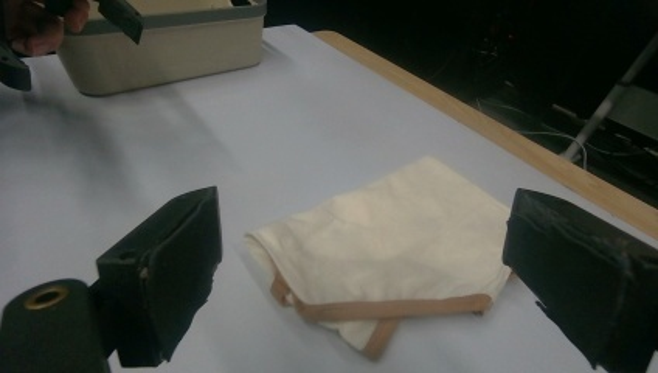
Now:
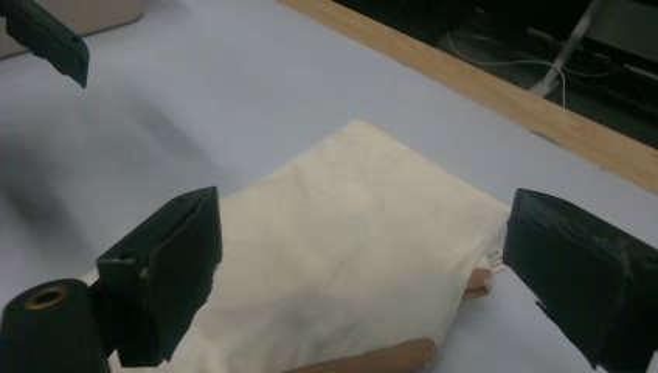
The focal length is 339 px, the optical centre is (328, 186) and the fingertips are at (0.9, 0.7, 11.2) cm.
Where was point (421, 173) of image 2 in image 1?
[477, 198]
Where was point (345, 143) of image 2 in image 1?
[421, 171]
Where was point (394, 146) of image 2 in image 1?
[457, 178]
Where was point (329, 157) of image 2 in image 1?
[411, 179]
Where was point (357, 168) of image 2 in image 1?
[431, 189]
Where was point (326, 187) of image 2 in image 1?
[410, 198]
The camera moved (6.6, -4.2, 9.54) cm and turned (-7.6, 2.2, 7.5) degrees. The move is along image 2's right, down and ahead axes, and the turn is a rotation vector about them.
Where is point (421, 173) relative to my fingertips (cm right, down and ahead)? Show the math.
Match in image 1: (477, 198)
Lens distortion: small
Without the rotation = (477, 198) rotated by (7.6, -2.2, -7.5) degrees = (460, 135)
Disparity in x = 460 − 421 = 39 px
Pixels from centre = 460 − 328 = 132 px
Depth = (focal length × move right − pixels from centre × move ahead) / disparity = (339 × 6.6 − 132 × 9.54) / 39 = (2237.4 − 1259.28) / 39 = 978.12 / 39 = 25.1 cm
Right of the camera = (x − centre x) × depth / focal length = (421 − 328) × 25.1 / 339 = 6.9 cm
Down from the camera = (y − centre y) × depth / focal length = (173 − 186) × 25.1 / 339 = -1.0 cm
From the fingertips = (right, down, depth) − fingertips = (6.9, -1.0, 25.1) − (0.9, 0.7, 11.2) = (6.0, -1.7, 13.9) cm
Between the fingers? no
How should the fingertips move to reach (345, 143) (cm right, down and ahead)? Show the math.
Match in image 1: (421, 171)
Lens distortion: small
Without the rotation = (421, 171) rotated by (7.6, -2.2, -7.5) degrees = (403, 115)
Disparity in x = 403 − 345 = 58 px
Pixels from centre = 403 − 328 = 75 px
Depth = (focal length × move right − pixels from centre × move ahead) / disparity = (339 × 6.6 − 75 × 9.54) / 58 = (2237.4 − 715.5) / 58 = 1521.9 / 58 = 26.2 cm
Right of the camera = (x − centre x) × depth / focal length = (345 − 328) × 26.2 / 339 = 1.3 cm
Down from the camera = (y − centre y) × depth / focal length = (143 − 186) × 26.2 / 339 = -3.3 cm
From the fingertips = (right, down, depth) − fingertips = (1.3, -3.3, 26.2) − (0.9, 0.7, 11.2) = (0.4, -4.0, 15.0) cm
Between the fingers? no
